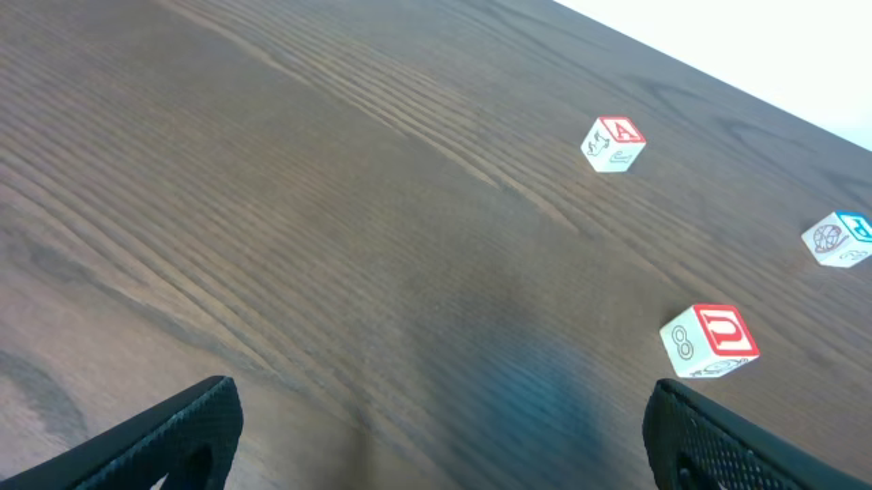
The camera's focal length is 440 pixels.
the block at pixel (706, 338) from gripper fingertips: 19.6 cm.
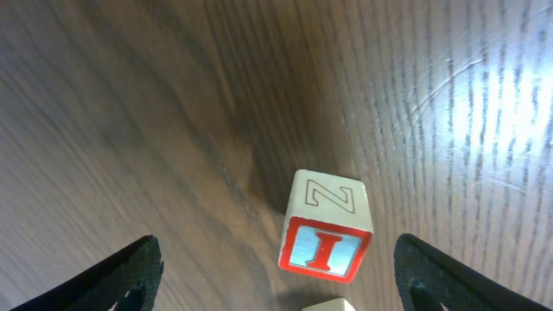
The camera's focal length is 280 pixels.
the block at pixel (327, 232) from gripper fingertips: 2.0 cm.
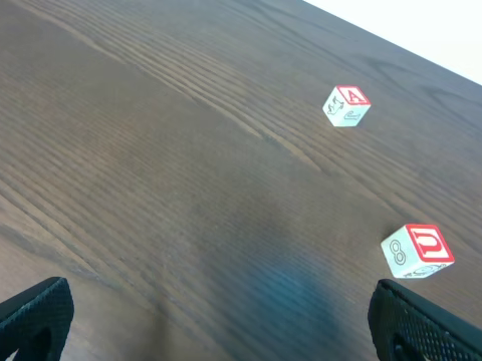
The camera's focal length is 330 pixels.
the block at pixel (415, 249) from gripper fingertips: 19.6 cm.
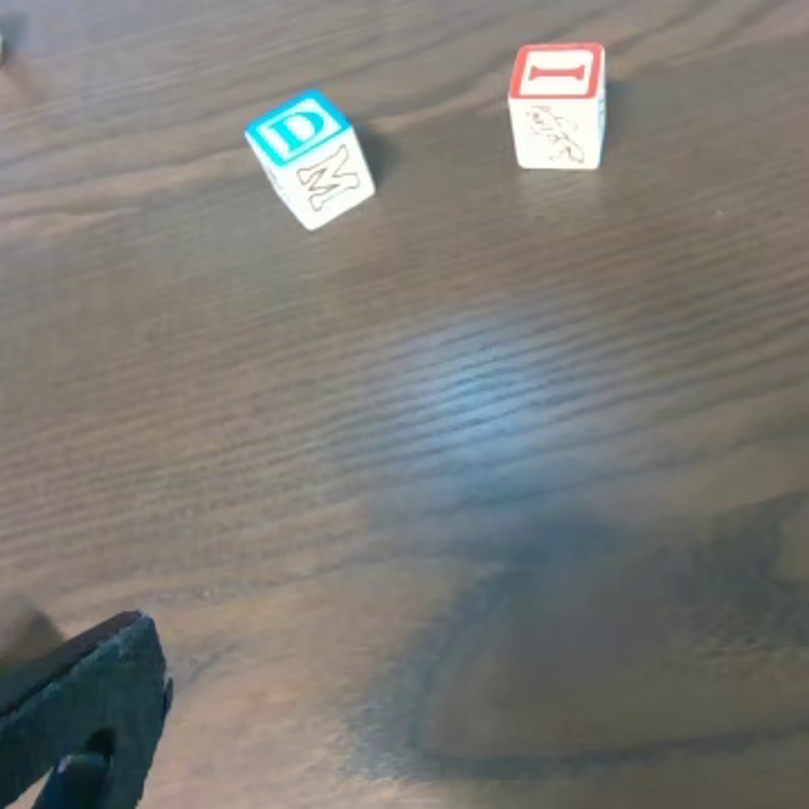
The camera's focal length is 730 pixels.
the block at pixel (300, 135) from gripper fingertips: 20.9 cm.
